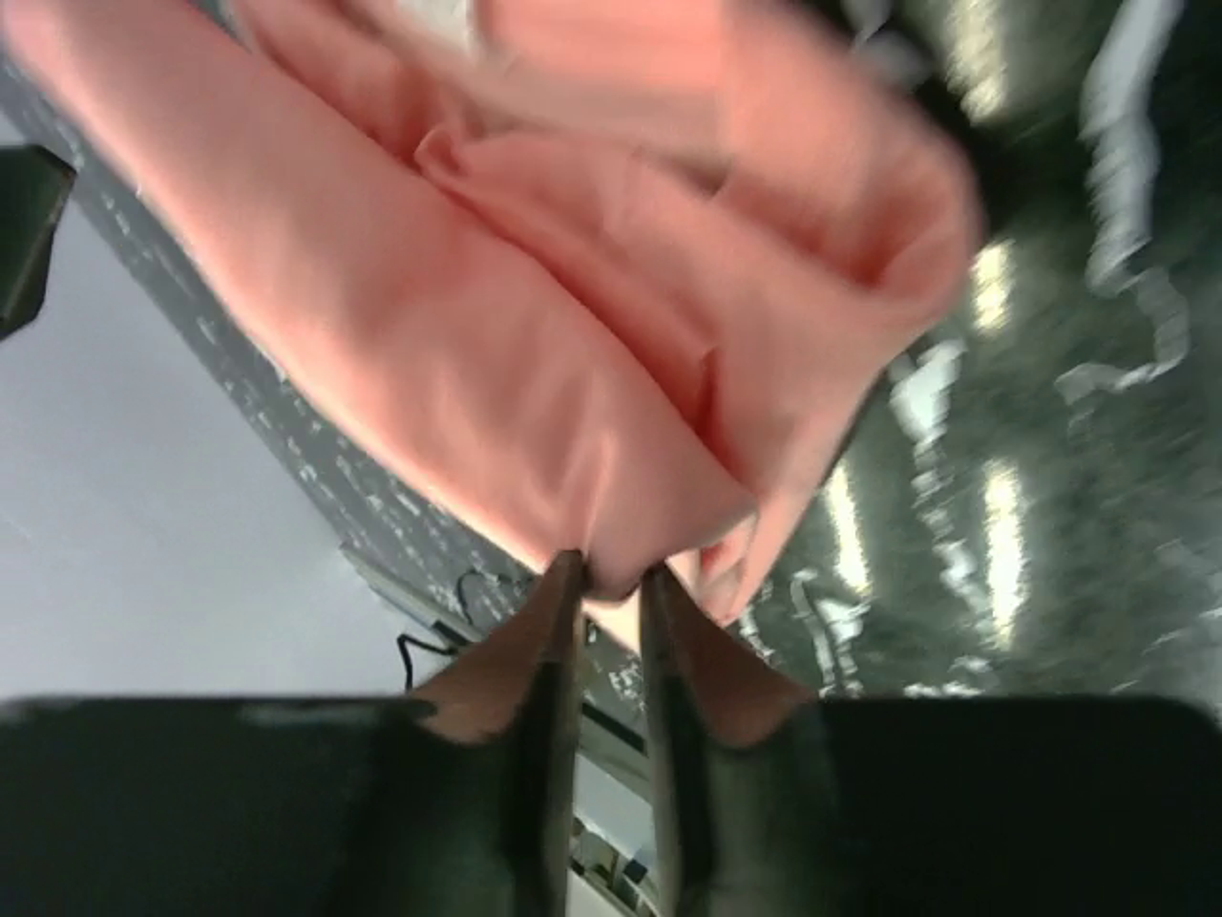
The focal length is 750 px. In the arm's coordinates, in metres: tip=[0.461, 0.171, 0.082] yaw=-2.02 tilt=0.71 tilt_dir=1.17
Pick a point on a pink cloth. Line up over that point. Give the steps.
Pink cloth: at (596, 268)
Spot straight below the gripper: (722, 449)
Offset right in the picture ≈ -0.043 m
Offset up in the picture ≈ 0.023 m
Picture right, in the arm's axes = (cos(yaw), sin(yaw)) = (cos(-2.02), sin(-2.02)) = (-0.434, -0.901)
Picture up, in the arm's axes = (-sin(yaw), cos(yaw)) = (0.901, -0.434)
Move = offset right × picture right + offset up × picture up = -0.043 × (-0.434, -0.901) + 0.023 × (0.901, -0.434) = (0.039, 0.029) m
New position = tip + move = (0.461, 0.171) + (0.039, 0.029) = (0.500, 0.200) m
Length of the move = √(0.039² + 0.029²) = 0.049 m
Lined up before moving (within 0.02 m)? 0.049 ≥ 0.02, so no
